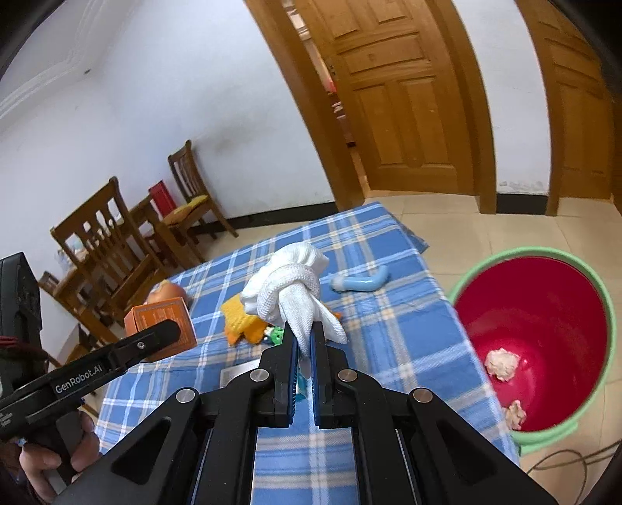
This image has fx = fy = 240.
How far back is the tablecloth at (x=389, y=342) relative to the white sock at (x=292, y=288), as seen by the camera? I need it in cm. Just the number. -> 7.8
Is the orange box at (x=162, y=316) less than 28 centimetres out from the lens? Reply YES or NO. -> YES
In this image, is the spot at pixel (x=325, y=409) over 3 centimetres away from the camera? Reply YES or NO. -> YES
Find the real distance, not the image one, between the tablecloth at (x=389, y=342) and the white sock at (x=292, y=288). I need it in cm. Just the number. -> 13.2
Camera distance of the spot at pixel (x=261, y=116)? I need it in cm. Just the number. -> 123.9
How much greater is the camera distance to the spot at pixel (x=231, y=302) than to the spot at pixel (x=378, y=424)? I need it in cm. Just the number. -> 24.2
Camera-to-spot at pixel (x=380, y=216) range? I need it in cm. Just the number. -> 38.4
